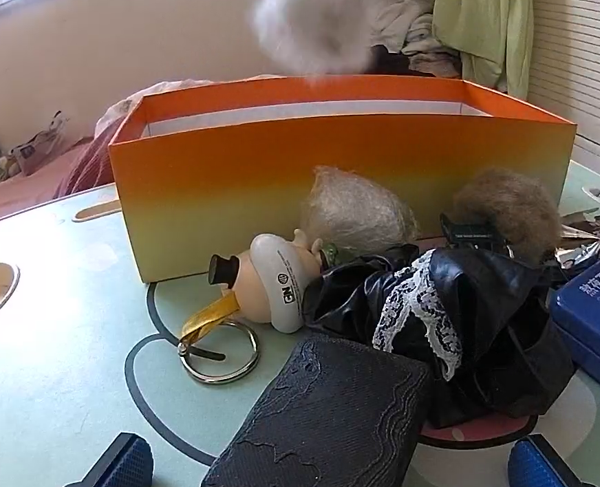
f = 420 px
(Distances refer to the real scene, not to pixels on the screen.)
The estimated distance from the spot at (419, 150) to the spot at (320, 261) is 2.9 inches.
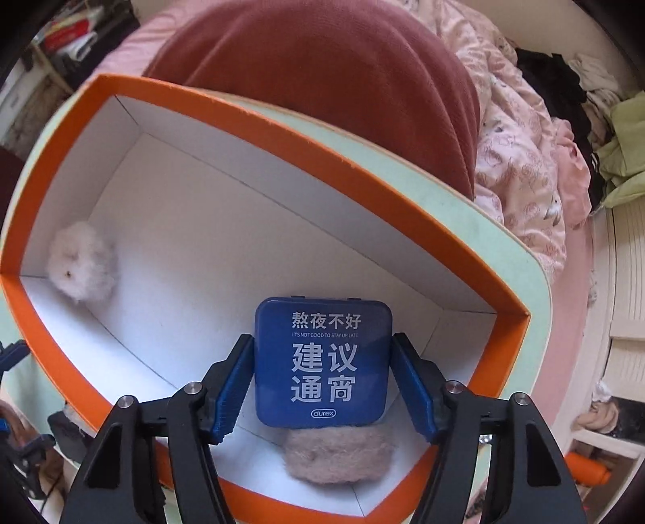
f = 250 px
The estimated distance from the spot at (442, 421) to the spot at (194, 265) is 5.2 inches.
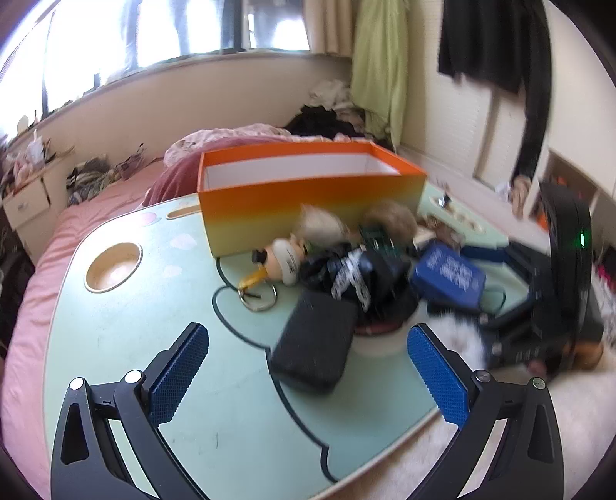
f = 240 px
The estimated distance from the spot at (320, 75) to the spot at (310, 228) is 60.6 inches.
